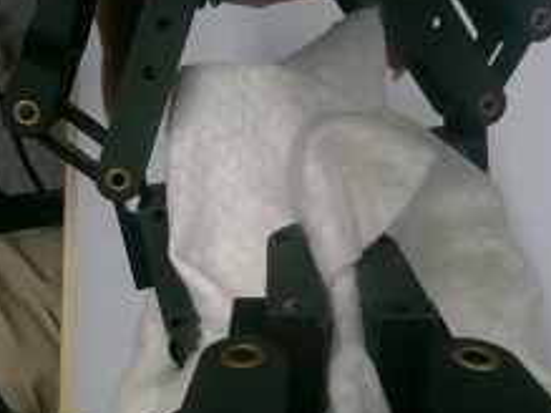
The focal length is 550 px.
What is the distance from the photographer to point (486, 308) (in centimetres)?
11.2

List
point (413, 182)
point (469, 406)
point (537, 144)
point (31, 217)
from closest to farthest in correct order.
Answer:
point (469, 406)
point (413, 182)
point (537, 144)
point (31, 217)

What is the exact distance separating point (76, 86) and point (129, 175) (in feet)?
0.69

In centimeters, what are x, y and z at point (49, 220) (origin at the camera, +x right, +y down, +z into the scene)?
(-19.4, 1.2, 46.4)

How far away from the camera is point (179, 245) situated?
110 millimetres

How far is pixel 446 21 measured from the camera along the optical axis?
127mm

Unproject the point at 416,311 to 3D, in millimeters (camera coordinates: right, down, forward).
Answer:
(21, 15, 80)

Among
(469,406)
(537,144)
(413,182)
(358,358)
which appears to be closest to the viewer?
(469,406)

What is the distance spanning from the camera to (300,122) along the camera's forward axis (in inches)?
4.74

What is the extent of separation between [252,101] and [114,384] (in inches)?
6.95

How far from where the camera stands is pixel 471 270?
118 mm

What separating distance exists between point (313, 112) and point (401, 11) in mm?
31

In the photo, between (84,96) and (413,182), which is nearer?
(413,182)

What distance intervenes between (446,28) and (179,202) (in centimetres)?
7.2

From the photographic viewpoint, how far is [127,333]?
0.26 m

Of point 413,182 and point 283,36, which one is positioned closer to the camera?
point 413,182

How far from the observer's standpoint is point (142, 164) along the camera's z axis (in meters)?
0.12

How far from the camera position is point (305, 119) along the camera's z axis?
0.397ft

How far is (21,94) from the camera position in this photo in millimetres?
114

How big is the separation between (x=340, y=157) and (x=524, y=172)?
8.16 inches

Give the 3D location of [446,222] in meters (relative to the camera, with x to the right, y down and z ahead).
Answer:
(0.039, 0.004, 0.124)
